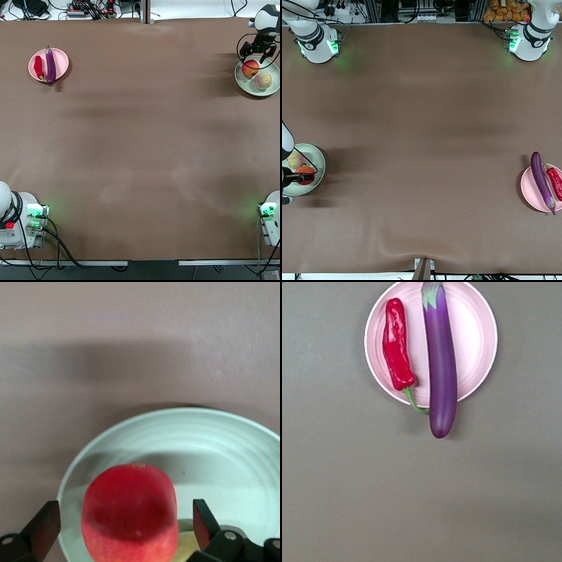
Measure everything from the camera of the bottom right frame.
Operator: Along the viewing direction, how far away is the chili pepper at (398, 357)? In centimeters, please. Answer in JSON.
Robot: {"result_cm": 58.1}
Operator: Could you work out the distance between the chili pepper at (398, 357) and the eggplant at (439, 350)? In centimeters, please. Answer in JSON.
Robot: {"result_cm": 6.5}
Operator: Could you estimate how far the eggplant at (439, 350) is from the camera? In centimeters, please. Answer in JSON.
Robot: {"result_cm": 55.9}
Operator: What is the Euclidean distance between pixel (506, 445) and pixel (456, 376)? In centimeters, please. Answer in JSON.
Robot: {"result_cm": 14.7}
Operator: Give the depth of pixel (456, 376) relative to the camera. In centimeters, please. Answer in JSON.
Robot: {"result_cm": 57.0}
